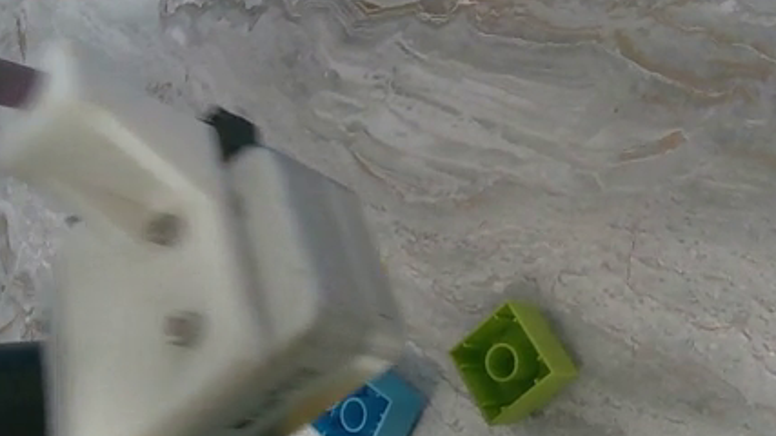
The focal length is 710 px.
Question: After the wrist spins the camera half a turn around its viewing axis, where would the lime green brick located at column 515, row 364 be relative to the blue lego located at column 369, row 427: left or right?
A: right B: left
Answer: B: left

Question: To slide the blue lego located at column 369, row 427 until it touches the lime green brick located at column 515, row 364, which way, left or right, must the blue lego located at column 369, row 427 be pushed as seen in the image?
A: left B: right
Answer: B: right

